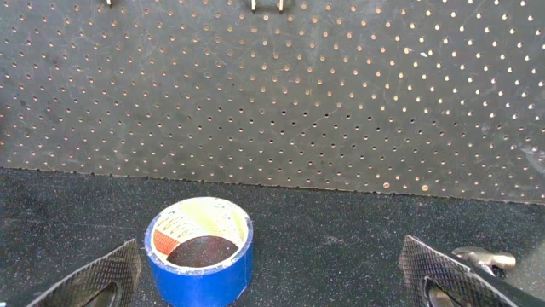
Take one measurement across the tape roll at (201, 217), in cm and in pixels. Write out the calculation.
Physical size ≈ 8.6 cm
Opposite edges: (146, 251), (252, 251)
Apparent size = 252 − 146 = 106 px
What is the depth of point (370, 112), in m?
0.331
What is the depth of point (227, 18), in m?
0.297
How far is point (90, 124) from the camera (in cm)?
35.7
